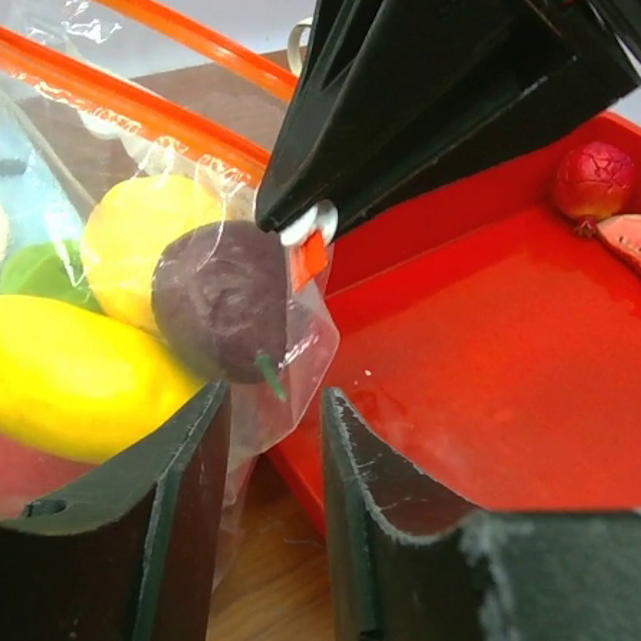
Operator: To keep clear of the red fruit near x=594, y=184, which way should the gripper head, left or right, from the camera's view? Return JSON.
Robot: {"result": "left"}
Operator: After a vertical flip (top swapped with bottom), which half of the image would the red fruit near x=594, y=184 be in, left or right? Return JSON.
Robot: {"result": "right"}
